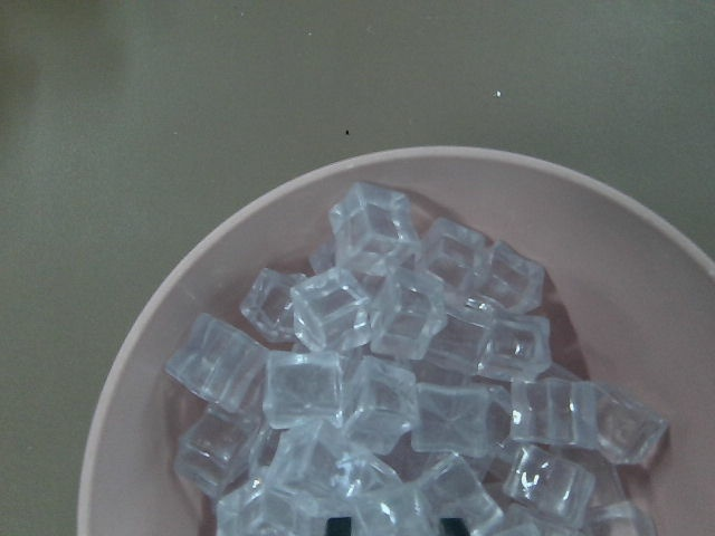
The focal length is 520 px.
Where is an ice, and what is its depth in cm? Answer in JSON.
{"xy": [219, 363], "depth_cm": 17.4}
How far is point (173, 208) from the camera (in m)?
0.27
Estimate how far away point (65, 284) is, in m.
0.26
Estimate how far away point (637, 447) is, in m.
0.18
